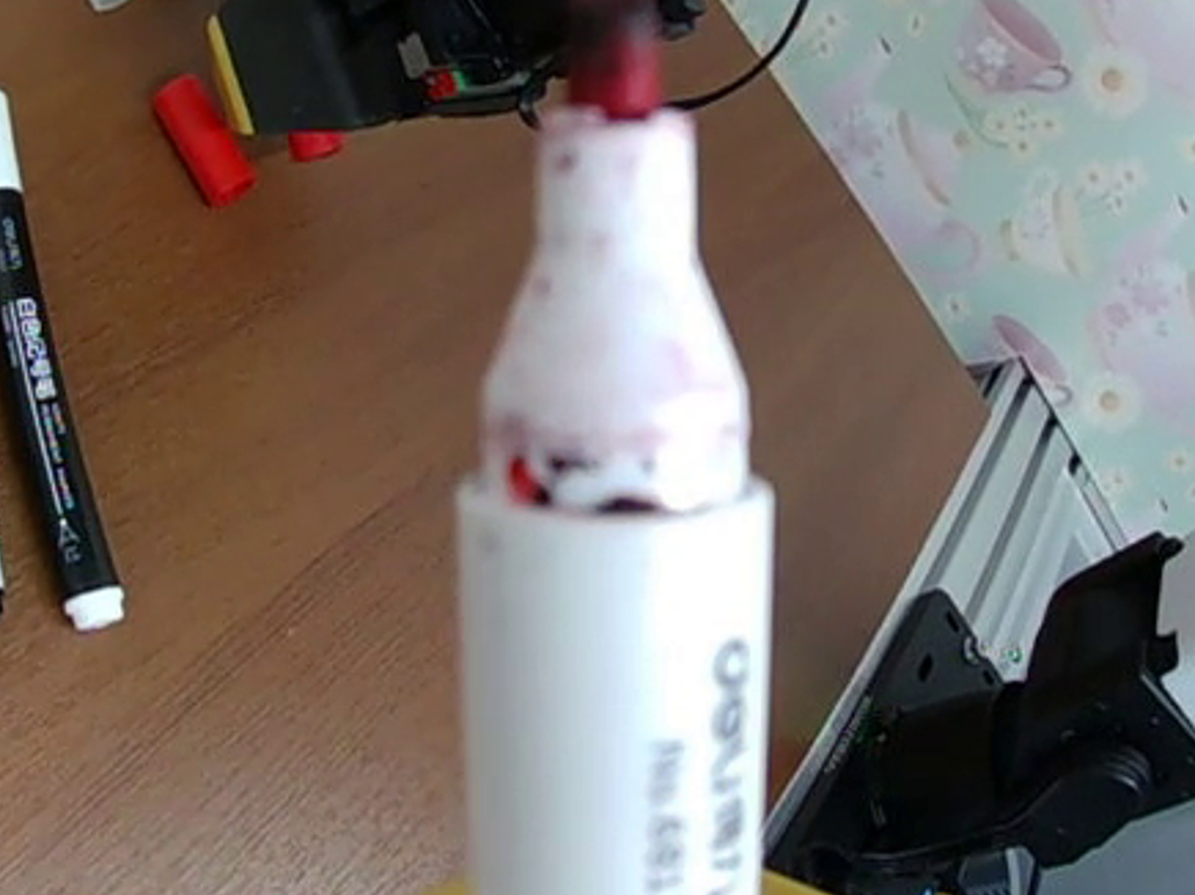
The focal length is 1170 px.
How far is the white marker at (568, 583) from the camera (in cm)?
5.0
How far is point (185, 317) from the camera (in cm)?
30.4
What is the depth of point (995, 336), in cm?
66.2
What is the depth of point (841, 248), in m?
0.562
